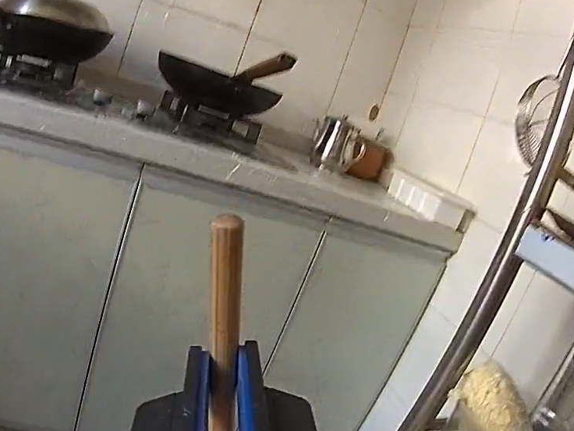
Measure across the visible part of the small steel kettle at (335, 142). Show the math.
Actual size: about 14.3 cm
Opposite edges: (314, 137), (365, 151)
Apparent size = sqrt((365 - 314)^2 + (151 - 137)^2) = 53 px
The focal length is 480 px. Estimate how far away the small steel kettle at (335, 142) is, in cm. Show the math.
Distance from the camera = focal length * actual size / apparent size = 480 * 14.3 / 53 = 129.5 cm
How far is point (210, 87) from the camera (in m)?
1.007
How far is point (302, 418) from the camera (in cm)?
9.2
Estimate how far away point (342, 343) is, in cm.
110.3
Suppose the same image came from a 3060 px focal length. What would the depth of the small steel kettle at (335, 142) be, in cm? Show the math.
Distance from the camera = focal length * actual size / apparent size = 3060 * 14.3 / 53 = 825.6 cm
